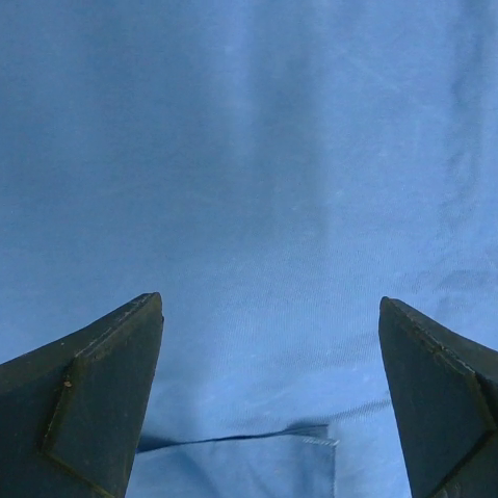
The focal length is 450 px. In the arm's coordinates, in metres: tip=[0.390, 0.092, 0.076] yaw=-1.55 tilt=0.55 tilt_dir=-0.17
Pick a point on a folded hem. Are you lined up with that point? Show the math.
Folded hem: at (314, 436)
Spot straight below the gripper: (256, 250)
Gap right in the picture: about 0.030 m
Gap up in the picture: about -0.110 m
Picture right, in the arm's axes = (cos(yaw), sin(yaw)) = (cos(-1.55), sin(-1.55)) = (0.021, -1.000)
Picture up, in the arm's axes = (-sin(yaw), cos(yaw)) = (1.000, 0.021)
Move = gap right * picture right + gap up * picture up = 0.030 * (0.021, -1.000) + (-0.110) * (1.000, 0.021) = (-0.109, -0.032) m
Target = tip + move = (0.390, 0.092) + (-0.109, -0.032) = (0.281, 0.060) m
Distance to move = sqrt((-0.109)^2 + (-0.032)^2) = 0.114 m
Lined up (within 0.02 m)? 0.114 >= 0.02, so no
